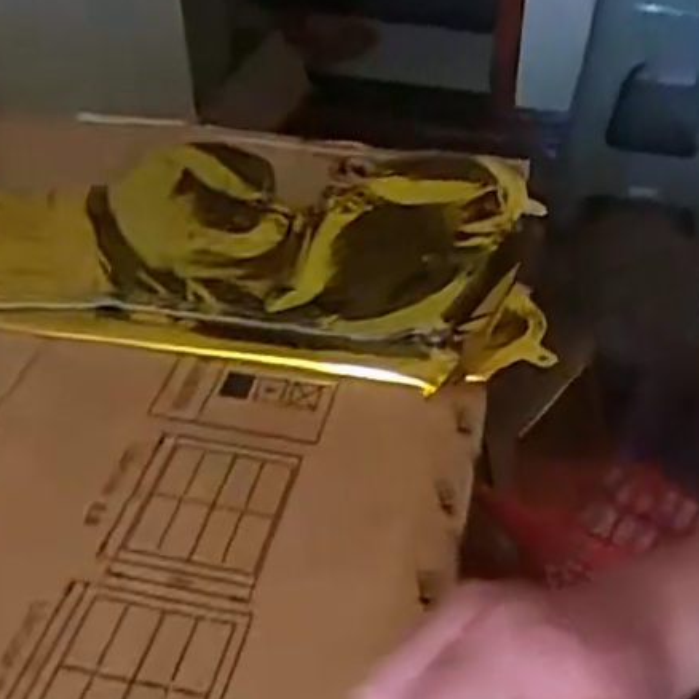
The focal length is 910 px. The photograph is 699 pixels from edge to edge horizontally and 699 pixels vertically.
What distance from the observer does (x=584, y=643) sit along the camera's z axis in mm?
288

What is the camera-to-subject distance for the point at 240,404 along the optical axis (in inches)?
19.06

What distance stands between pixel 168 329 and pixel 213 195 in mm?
138

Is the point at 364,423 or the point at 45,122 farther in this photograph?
the point at 45,122

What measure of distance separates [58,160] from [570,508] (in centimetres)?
59.4

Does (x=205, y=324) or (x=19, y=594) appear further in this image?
(x=205, y=324)

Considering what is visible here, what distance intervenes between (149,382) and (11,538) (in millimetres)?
108

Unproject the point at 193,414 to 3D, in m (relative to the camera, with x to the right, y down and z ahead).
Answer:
(-0.080, 0.033, 0.479)

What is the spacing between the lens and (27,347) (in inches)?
20.05

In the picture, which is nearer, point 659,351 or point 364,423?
point 364,423

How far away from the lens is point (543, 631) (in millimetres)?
287

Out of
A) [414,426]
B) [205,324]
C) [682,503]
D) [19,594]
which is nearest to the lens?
[19,594]

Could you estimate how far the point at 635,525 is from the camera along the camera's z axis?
94.2 centimetres

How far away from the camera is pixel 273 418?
0.47 m

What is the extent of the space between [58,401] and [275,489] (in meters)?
0.13

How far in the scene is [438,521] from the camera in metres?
0.43

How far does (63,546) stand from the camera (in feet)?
1.36

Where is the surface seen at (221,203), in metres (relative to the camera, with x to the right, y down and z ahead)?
(-0.087, -0.100, 0.625)

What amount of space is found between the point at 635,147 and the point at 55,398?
85.29 inches

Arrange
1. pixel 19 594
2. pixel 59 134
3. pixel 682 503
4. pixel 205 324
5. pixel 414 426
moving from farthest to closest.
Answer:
pixel 682 503
pixel 59 134
pixel 205 324
pixel 414 426
pixel 19 594

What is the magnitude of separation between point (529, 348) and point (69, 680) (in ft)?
0.94

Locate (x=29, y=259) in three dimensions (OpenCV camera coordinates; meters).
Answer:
(-0.199, -0.057, 0.580)

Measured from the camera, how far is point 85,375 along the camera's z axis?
1.613ft
